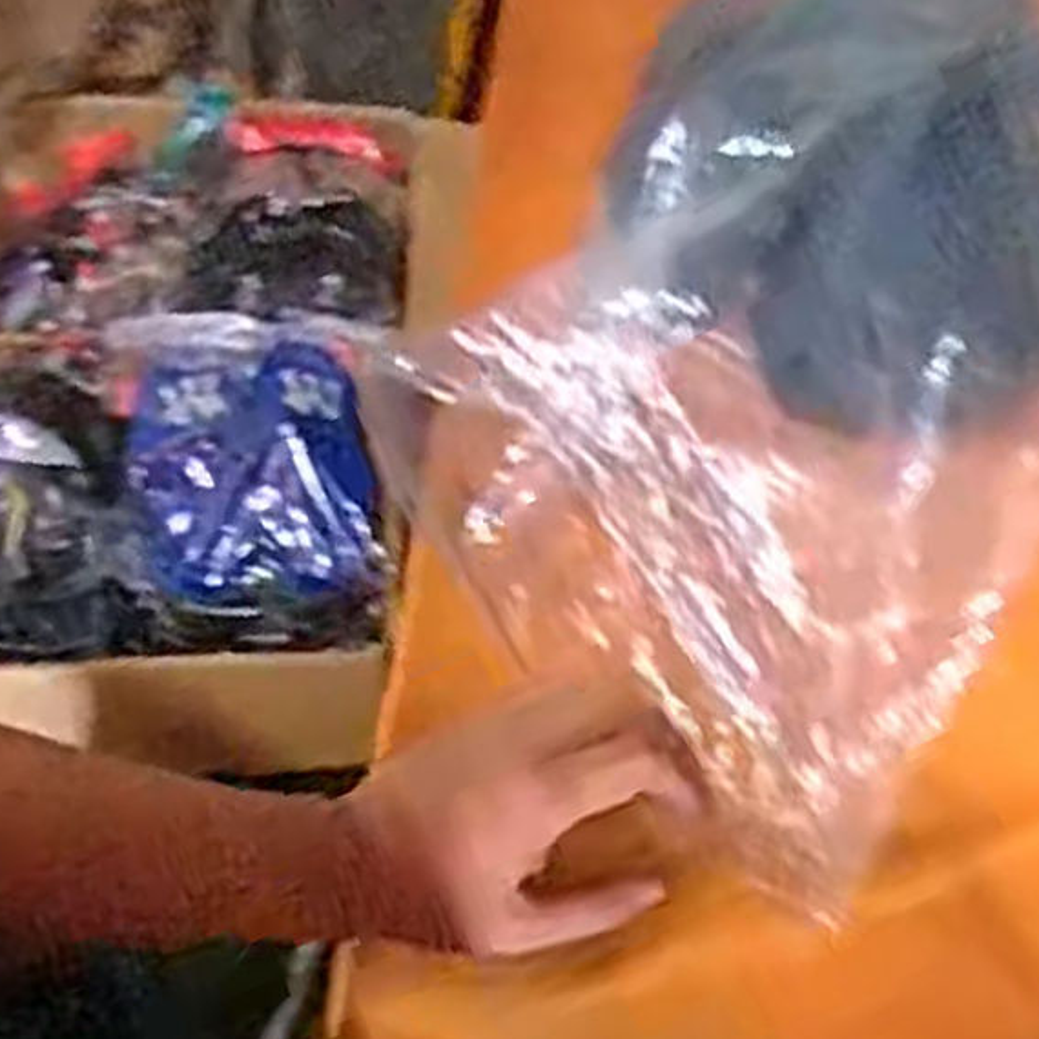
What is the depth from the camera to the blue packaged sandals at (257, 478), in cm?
117.4
